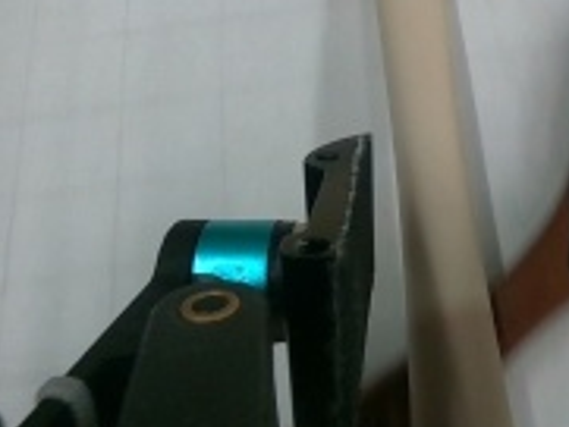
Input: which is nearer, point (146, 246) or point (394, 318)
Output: Point (394, 318)
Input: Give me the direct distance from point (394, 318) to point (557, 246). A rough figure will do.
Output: About 3 centimetres
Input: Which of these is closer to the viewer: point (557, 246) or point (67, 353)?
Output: Point (557, 246)
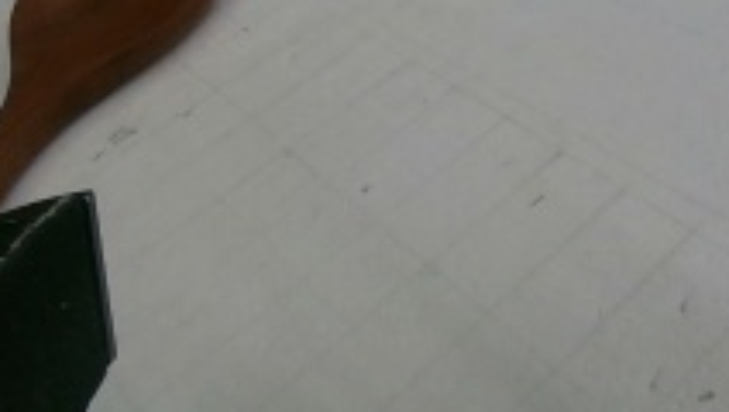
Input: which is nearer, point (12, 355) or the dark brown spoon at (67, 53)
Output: Point (12, 355)
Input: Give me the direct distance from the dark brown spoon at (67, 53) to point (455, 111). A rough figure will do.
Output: About 13 centimetres
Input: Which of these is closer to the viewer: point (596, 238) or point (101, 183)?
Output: Point (596, 238)
